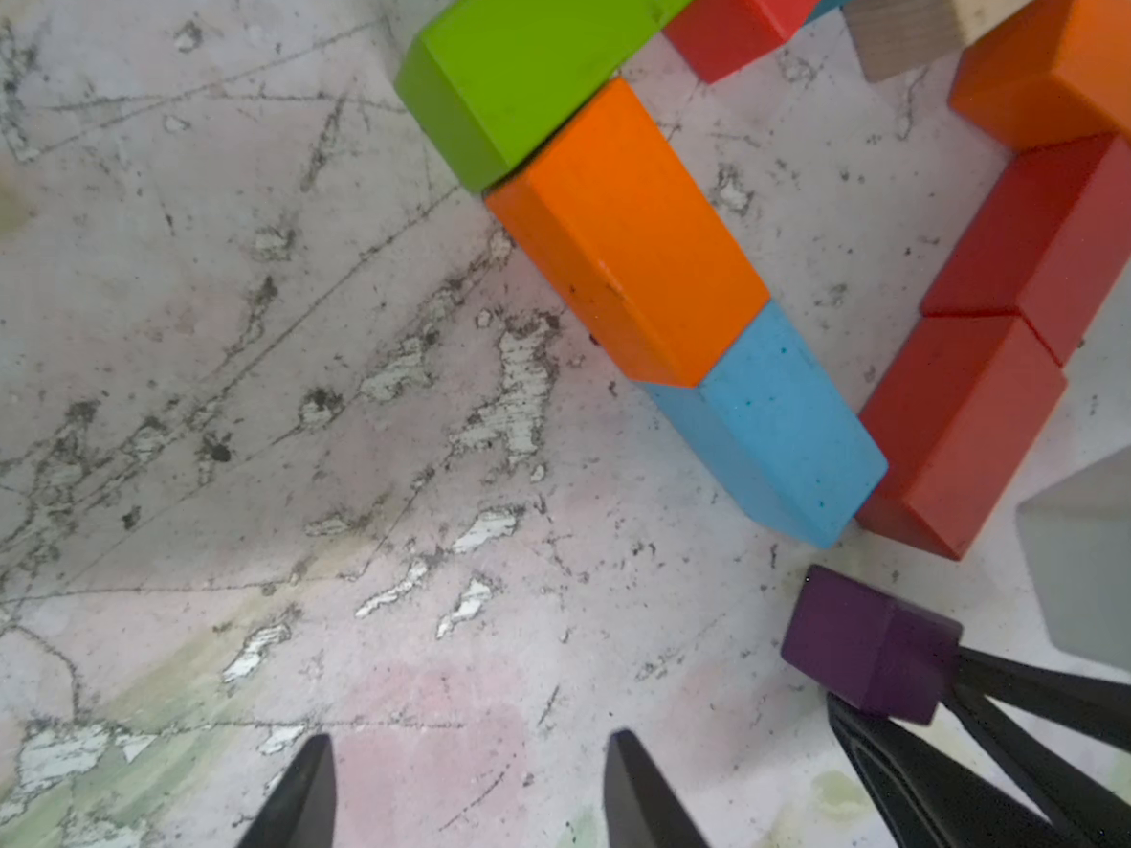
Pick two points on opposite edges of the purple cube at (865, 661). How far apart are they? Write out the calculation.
Physical span ≈ 3.1 cm
Opposite edges: (848, 703), (892, 596)
Span in the image = √((892 - 848)² + (703 - 596)²) = 116 px
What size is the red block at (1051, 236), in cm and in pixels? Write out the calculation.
Physical span ≈ 5.8 cm
Opposite edges: (1006, 313), (1113, 134)
Span in the image = √((1113 - 1006)² + (313 - 134)²) = 209 px
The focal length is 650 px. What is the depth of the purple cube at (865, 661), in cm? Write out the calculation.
Distance from the camera = focal length · physical span / span in the image = 650 · 3.1 / 116 = 17.4 cm
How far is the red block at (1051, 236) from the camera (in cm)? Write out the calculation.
Distance from the camera = focal length · physical span / span in the image = 650 · 5.8 / 209 = 18.0 cm
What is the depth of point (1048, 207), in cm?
18.3
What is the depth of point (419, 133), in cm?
15.2
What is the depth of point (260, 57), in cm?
14.1
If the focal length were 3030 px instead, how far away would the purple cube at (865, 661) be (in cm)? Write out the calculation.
Distance from the camera = focal length · physical span / span in the image = 3030 · 3.1 / 116 = 81.0 cm
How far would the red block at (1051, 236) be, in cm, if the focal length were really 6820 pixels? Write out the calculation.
Distance from the camera = focal length · physical span / span in the image = 6820 · 5.8 / 209 = 189.3 cm
